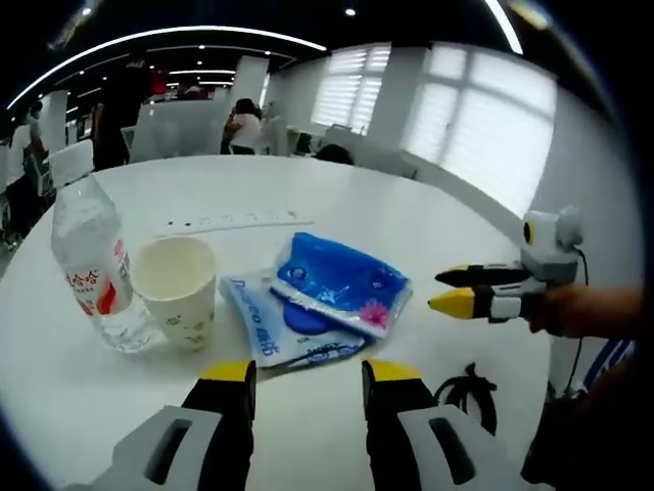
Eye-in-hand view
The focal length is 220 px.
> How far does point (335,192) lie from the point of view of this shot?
approx. 0.50 m
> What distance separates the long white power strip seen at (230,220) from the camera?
approx. 0.33 m
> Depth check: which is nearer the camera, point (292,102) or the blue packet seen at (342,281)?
the blue packet seen at (342,281)
